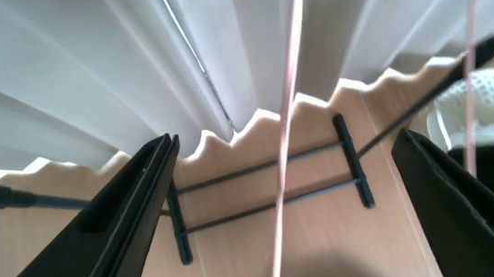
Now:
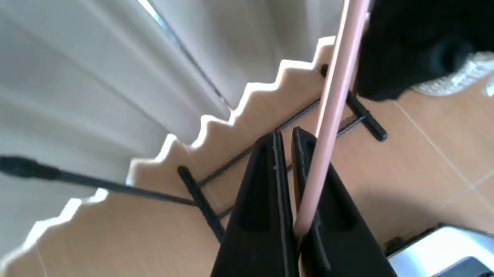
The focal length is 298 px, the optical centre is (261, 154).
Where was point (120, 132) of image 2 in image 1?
[114, 127]
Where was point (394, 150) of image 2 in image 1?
[376, 221]
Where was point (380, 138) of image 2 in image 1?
[367, 206]
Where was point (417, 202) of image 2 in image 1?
out of view
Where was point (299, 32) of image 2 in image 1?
[325, 80]
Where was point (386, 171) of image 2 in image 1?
[362, 239]
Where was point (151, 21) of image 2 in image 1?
[182, 50]
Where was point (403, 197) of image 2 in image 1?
[370, 269]
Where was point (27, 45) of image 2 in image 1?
[41, 41]
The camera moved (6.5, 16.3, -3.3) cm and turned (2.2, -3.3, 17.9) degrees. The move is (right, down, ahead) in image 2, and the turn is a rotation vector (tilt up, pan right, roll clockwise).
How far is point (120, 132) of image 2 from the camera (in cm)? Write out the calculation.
Same point in image 1: (114, 127)
Lens distortion: small
With the camera's turn undone = (114, 127) rotated by (-2.2, 3.3, -17.9) degrees = (135, 181)
Shift in y = 181 - 132 = 49 px
Pixels from centre = 181 - 154 = 27 px
Depth = (focal length × move down - pixels from centre × move ahead) / shift = (298 × 16.3 - 27 × (-3.3)) / 49 = (4857.4 - (-89.1)) / 49 = 4946.5 / 49 = 100.9 cm
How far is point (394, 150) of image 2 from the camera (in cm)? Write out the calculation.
Same point in image 1: (376, 221)
Lens distortion: small
With the camera's turn undone = (376, 221) rotated by (-2.2, 3.3, -17.9) degrees = (414, 192)
Shift in y = 192 - 150 = 42 px
Pixels from centre = 192 - 154 = 38 px
Depth = (focal length × move down - pixels from centre × move ahead) / shift = (298 × 16.3 - 38 × (-3.3)) / 42 = (4857.4 - (-125.4)) / 42 = 4982.8 / 42 = 118.6 cm
